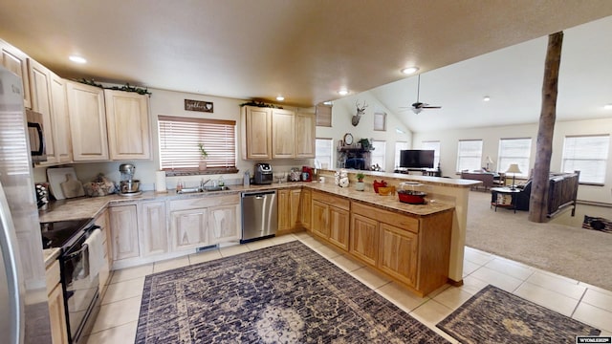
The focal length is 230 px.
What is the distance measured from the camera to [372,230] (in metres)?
2.85

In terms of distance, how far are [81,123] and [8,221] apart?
276 centimetres

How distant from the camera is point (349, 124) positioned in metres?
8.68

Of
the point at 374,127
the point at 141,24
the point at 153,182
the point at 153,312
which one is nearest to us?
the point at 141,24

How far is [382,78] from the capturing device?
10.1 ft

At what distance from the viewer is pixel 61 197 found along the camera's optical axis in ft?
9.20

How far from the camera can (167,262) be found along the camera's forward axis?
3.23m

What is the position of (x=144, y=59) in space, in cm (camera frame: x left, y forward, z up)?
(173, 247, 121)

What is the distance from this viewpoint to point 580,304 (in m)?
2.32

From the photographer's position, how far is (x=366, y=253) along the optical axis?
9.66 ft

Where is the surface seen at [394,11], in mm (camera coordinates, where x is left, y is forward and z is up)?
(-622, 1618, 1127)

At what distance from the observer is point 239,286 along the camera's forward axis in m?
2.65

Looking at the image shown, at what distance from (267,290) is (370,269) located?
4.42 ft

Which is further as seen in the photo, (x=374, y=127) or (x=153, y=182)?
(x=374, y=127)

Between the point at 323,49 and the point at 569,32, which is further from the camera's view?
the point at 569,32

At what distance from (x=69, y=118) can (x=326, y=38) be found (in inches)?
118

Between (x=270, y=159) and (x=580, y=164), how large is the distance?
9597 millimetres

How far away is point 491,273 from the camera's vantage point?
2.91 meters

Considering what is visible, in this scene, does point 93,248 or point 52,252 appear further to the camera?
point 93,248

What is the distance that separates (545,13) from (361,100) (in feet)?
24.5

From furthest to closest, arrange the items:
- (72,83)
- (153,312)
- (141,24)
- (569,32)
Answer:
1. (569,32)
2. (72,83)
3. (153,312)
4. (141,24)

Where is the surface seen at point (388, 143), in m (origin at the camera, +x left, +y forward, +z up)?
(-3.65, 10.16, 1.25)

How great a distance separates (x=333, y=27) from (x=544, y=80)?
5.51 meters
